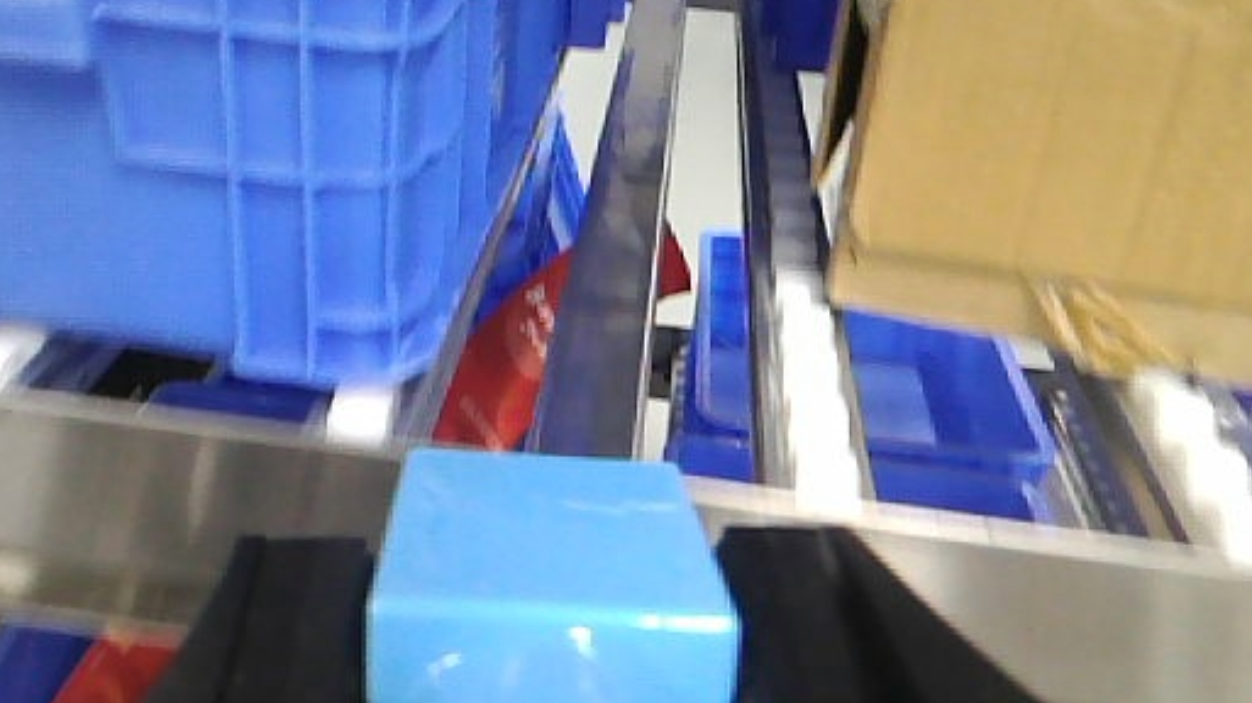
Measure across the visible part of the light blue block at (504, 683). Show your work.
Physical span ≈ 2.7 cm
Edges: (366, 682), (735, 686)
Span in the image = √((735 − 366)² + (686 − 682)²) = 369 px
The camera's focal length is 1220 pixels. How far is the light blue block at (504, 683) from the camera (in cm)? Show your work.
Distance = focal length × physical span / span in the image = 1220 × 2.7 / 369 = 8.9 cm
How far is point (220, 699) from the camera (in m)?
0.086
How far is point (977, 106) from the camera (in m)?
0.454
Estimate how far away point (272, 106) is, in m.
0.386
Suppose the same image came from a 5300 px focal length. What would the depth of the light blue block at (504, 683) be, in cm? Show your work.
Distance = focal length × physical span / span in the image = 5300 × 2.7 / 369 = 38.8 cm
